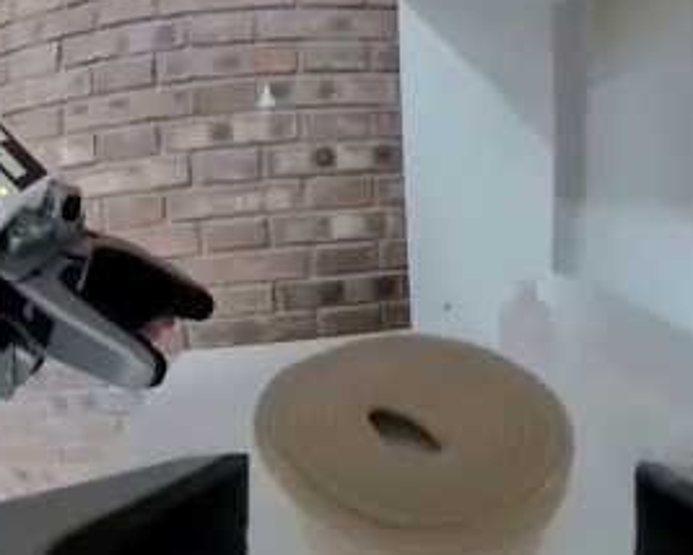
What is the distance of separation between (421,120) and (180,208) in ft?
1.423

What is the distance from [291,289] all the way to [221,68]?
0.395 metres

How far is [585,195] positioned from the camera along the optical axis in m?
0.580

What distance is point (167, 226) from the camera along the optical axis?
27.18 inches

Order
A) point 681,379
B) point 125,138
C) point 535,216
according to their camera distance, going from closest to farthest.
1. point 681,379
2. point 535,216
3. point 125,138

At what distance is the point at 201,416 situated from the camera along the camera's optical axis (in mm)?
415

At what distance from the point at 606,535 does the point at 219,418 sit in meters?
0.368

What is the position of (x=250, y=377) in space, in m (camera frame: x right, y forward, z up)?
(-0.117, 0.475, -0.119)

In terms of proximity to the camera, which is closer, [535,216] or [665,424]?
[665,424]

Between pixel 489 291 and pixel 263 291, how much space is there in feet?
1.292

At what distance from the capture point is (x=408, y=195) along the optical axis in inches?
21.74

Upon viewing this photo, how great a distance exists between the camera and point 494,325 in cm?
59.0

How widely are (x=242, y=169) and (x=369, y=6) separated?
35.3cm

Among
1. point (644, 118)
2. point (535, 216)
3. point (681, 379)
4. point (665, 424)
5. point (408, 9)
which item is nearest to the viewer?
point (665, 424)

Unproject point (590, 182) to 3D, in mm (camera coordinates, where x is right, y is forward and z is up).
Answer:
(401, 559, 164)

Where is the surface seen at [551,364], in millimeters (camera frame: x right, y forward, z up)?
(245, 425, -109)

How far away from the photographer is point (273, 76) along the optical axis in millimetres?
631

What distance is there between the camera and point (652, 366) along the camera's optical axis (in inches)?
13.61

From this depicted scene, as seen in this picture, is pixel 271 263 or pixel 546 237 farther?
pixel 271 263

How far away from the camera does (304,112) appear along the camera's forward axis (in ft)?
2.121

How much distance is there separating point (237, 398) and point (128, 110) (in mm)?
528

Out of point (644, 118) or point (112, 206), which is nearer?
point (644, 118)

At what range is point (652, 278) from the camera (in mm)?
436
